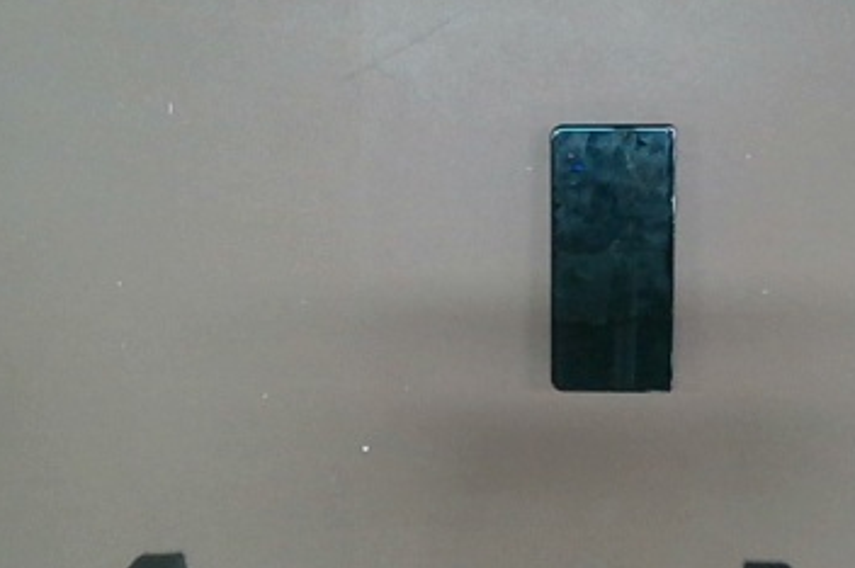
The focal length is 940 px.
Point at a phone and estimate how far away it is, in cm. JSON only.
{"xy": [613, 171], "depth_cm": 53.8}
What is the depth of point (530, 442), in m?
0.571
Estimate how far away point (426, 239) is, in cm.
55.9
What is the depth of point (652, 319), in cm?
54.8
